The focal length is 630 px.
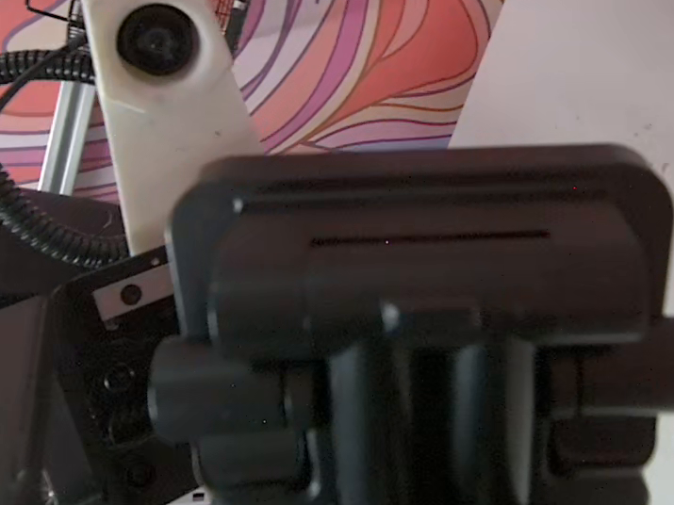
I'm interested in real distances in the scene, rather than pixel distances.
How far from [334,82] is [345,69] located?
0.75 inches

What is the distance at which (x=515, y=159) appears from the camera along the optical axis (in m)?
0.081

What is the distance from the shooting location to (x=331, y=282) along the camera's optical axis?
7.7 centimetres

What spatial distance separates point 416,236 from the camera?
7.8 cm

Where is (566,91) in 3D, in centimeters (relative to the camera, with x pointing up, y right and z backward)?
(13.2, 20.1, -51.9)

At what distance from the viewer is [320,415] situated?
9.0 cm

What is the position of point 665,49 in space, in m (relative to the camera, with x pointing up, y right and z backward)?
(0.137, 0.238, -0.416)

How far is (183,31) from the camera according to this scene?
0.198m

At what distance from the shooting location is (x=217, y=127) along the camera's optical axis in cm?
20.8

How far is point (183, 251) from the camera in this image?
0.093 meters

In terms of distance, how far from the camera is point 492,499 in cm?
8.1

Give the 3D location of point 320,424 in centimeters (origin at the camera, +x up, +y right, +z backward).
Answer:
(-2.1, -0.1, -9.0)

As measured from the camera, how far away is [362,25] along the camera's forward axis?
691mm
